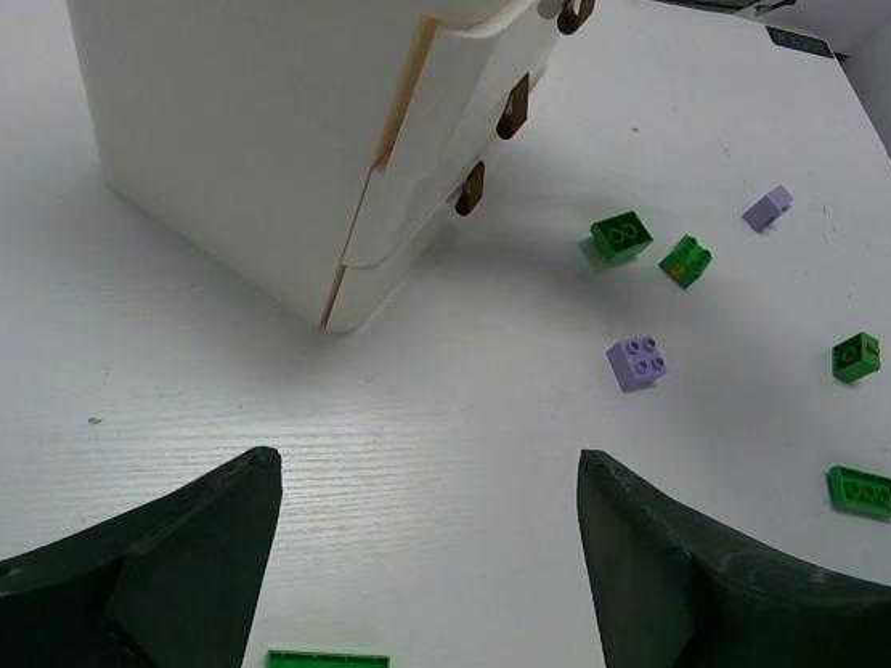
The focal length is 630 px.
Q: If the photo were flipped vertically, which side would the purple brick near <638, 362> be on, right or left?
A: right
Q: To centre the purple brick near <638, 362> in the frame, would a right or left pan of the camera help?
A: right
